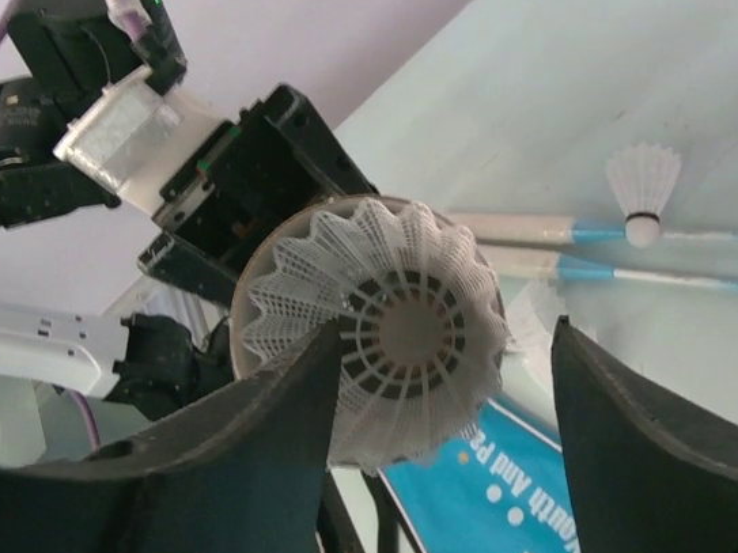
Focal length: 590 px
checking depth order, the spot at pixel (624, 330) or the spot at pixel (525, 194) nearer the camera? spot at pixel (624, 330)
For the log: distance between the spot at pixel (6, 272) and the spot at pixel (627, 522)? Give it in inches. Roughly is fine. 36
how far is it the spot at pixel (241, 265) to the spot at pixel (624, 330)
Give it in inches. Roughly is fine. 12
